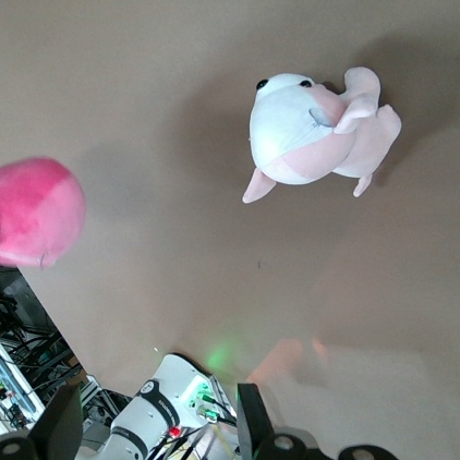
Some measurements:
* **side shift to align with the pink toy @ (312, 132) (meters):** right 0.13
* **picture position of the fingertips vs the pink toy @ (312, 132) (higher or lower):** lower
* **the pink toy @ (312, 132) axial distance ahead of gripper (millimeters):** 243
